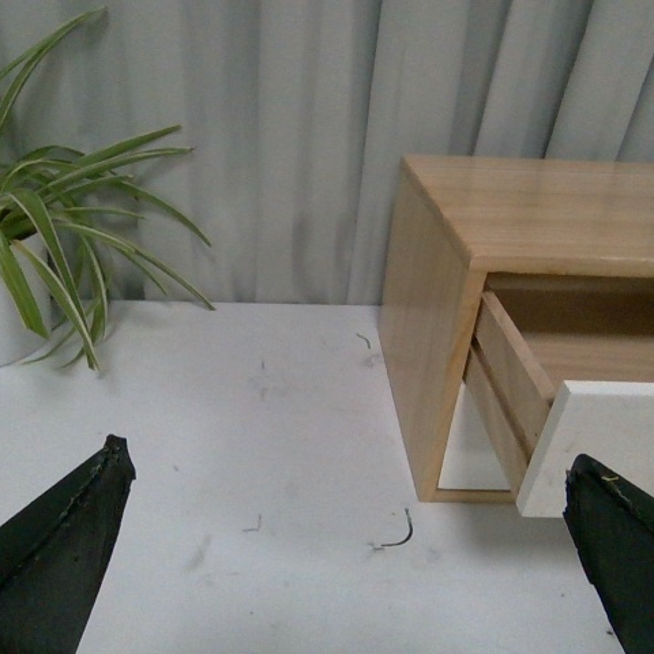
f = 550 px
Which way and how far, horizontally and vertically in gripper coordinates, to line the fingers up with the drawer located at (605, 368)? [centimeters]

right: 20.4 cm; down: 13.3 cm

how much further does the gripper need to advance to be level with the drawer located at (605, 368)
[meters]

0.228 m

